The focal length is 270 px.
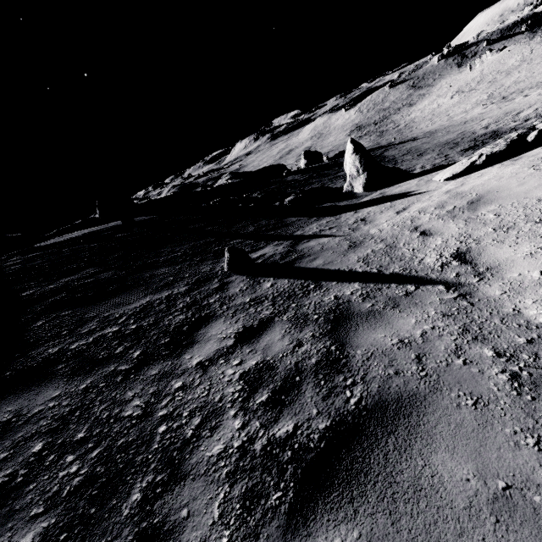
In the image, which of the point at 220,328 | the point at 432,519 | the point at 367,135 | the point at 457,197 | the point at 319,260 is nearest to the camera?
the point at 432,519

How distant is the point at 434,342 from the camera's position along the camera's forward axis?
272cm

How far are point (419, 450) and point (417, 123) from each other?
244ft

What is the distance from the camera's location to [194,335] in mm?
3908

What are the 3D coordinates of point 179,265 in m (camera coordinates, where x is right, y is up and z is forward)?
(-2.42, 0.15, 7.20)

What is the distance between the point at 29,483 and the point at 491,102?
61.6 meters

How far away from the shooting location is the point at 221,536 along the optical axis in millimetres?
1642

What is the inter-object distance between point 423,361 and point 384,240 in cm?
379

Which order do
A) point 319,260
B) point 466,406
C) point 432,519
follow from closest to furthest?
1. point 432,519
2. point 466,406
3. point 319,260

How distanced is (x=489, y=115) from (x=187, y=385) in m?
41.9

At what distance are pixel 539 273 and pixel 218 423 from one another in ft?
12.9

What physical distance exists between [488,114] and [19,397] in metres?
44.6

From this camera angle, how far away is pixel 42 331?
470 centimetres

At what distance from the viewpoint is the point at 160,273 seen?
266 inches

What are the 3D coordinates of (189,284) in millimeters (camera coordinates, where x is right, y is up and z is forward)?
(-1767, -302, 5859)

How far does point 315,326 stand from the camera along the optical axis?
3473mm

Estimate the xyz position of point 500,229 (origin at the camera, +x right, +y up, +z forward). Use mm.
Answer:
(3662, 670, 4332)

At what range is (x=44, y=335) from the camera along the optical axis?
4551 mm

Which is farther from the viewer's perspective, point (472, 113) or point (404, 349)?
point (472, 113)

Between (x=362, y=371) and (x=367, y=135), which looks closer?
(x=362, y=371)

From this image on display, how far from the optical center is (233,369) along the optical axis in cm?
304

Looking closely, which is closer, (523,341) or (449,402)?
(449,402)

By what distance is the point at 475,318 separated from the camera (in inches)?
114
